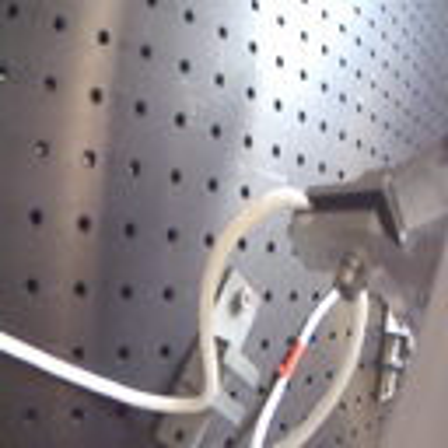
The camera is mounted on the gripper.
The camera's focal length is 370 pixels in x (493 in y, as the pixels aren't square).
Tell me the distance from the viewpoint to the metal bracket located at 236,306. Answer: Roughly 8.8 in.
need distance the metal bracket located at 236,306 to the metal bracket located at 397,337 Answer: Approximately 8.0 in.
